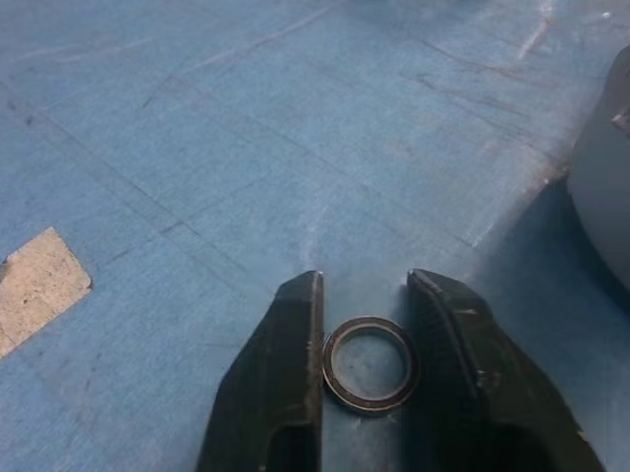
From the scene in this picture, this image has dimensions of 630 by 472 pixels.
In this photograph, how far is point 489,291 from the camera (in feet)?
0.340

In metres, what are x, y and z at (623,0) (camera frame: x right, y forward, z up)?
(0.121, 0.175, 0.093)

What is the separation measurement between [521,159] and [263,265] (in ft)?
0.262

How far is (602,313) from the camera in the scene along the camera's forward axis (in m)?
0.099

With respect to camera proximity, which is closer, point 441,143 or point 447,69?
point 441,143

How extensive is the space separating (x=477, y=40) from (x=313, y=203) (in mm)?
97

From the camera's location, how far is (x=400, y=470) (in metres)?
0.082

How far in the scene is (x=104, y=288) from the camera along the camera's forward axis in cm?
11.0

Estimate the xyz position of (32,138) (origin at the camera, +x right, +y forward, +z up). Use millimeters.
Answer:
(-91, 144, 32)

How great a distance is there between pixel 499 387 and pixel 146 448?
0.226 feet

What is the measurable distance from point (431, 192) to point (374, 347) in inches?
1.89

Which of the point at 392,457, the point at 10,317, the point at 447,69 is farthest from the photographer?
the point at 447,69

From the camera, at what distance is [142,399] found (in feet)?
0.310

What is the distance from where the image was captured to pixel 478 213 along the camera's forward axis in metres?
0.118

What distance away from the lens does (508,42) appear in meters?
0.163

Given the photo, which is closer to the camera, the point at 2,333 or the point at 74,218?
the point at 2,333

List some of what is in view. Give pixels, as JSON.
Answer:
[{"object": "small dark metal ring", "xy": [370, 364]}]

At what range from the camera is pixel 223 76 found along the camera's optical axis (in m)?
0.159
